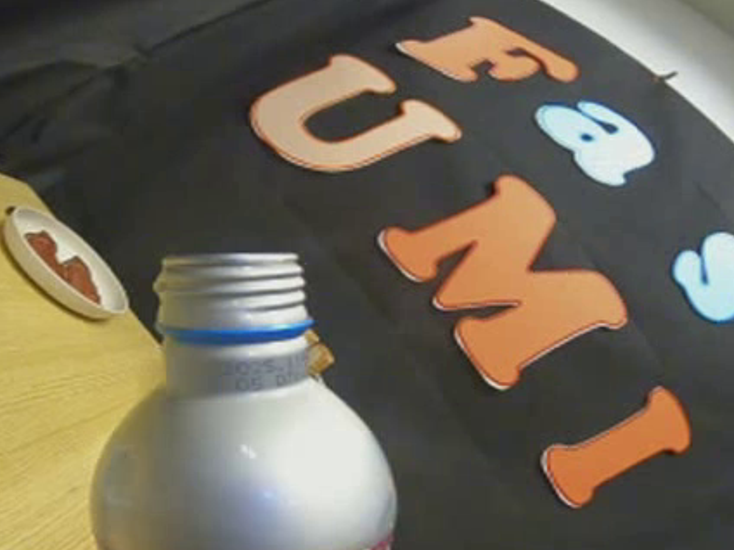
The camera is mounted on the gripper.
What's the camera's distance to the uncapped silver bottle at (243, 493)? about 7.2 centimeters
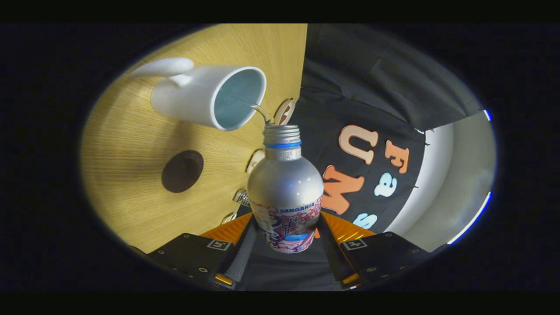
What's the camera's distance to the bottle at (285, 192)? about 8.0 centimeters
